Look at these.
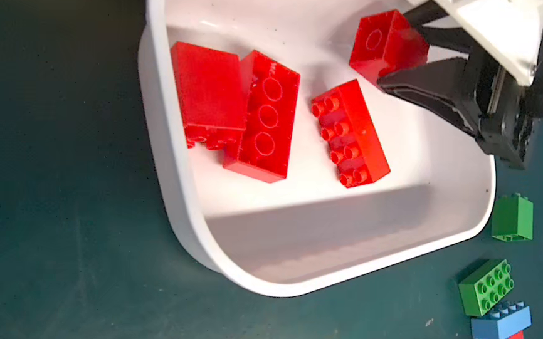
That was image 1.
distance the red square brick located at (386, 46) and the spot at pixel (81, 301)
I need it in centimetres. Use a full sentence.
The distance of the red square brick located at (386, 46) from the spot at pixel (81, 301) is about 20.3 centimetres.
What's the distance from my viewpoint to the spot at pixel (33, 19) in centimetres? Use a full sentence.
Seen from the camera, the spot at pixel (33, 19) lies at a depth of 23.6 centimetres.
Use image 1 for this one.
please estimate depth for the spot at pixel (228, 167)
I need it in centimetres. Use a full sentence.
Relative to the camera, the spot at pixel (228, 167) sits at a depth of 25.8 centimetres.
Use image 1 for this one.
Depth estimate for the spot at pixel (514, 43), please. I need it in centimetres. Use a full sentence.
From where the picture was taken, the spot at pixel (514, 43) is about 17.5 centimetres away.
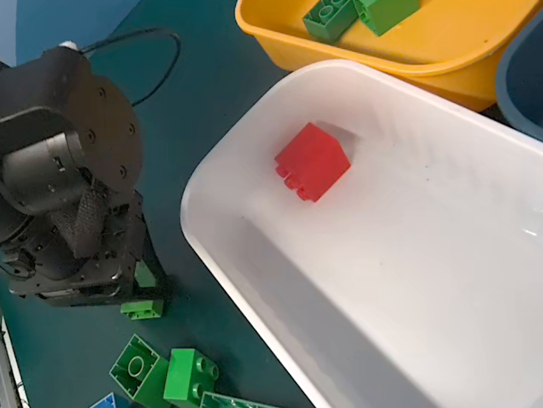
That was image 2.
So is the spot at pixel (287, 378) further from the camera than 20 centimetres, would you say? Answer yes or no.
yes
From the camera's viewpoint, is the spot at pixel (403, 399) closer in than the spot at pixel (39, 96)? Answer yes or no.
no
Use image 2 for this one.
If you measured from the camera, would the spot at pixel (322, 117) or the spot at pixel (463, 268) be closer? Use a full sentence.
Between the spot at pixel (322, 117) and the spot at pixel (463, 268), the one that comes first in depth is the spot at pixel (463, 268).
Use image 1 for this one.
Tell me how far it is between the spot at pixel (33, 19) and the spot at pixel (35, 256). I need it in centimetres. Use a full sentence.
The 3D distance between the spot at pixel (33, 19) and the spot at pixel (35, 256) comes to 9.9 centimetres.
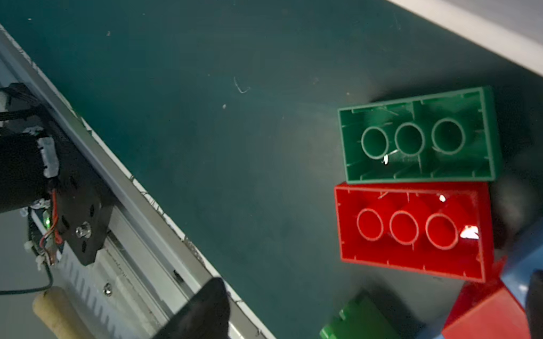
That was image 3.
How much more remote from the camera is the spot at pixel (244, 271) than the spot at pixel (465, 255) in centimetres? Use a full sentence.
The additional distance from the camera to the spot at pixel (244, 271), beyond the spot at pixel (465, 255), is 11.8 centimetres.
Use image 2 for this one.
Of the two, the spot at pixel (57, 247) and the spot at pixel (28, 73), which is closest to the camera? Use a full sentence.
Measured from the camera, the closer of the spot at pixel (57, 247) and the spot at pixel (28, 73) is the spot at pixel (28, 73).
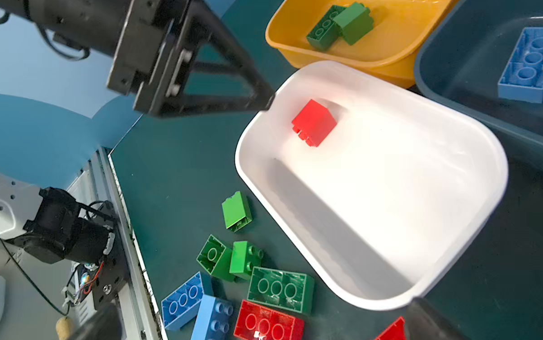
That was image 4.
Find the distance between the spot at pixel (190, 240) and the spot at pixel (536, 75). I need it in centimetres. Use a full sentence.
In the real scene, the spot at pixel (190, 240) and the spot at pixel (536, 75) are separated by 41.9 centimetres, point to point.
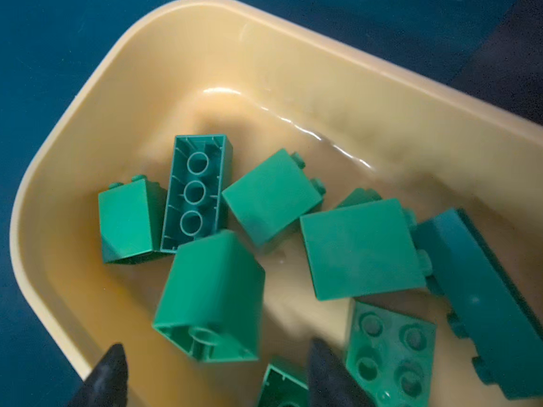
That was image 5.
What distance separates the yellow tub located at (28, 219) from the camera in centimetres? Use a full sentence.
The range from the camera to the yellow tub located at (28, 219) is 14.0 centimetres.
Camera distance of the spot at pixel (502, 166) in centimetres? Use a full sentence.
The picture puts the spot at pixel (502, 166) at a depth of 13.6 centimetres.
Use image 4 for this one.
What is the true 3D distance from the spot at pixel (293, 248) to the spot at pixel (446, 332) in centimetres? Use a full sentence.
A string stretched from the spot at pixel (293, 248) to the spot at pixel (446, 332) would measure 26.9 centimetres.
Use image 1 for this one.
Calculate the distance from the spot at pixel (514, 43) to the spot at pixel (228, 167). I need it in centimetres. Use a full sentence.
The distance from the spot at pixel (514, 43) to the spot at pixel (228, 167) is 16.2 centimetres.
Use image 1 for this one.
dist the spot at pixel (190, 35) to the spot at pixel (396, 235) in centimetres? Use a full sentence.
The segment joining the spot at pixel (190, 35) and the spot at pixel (396, 235) has a length of 18.2 centimetres.
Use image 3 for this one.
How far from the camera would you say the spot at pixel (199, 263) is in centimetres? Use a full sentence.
The spot at pixel (199, 263) appears at a camera distance of 29.2 centimetres.
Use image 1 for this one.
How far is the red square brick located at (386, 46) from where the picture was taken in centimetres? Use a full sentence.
The distance between the camera and the red square brick located at (386, 46) comes out to 25.5 centimetres.
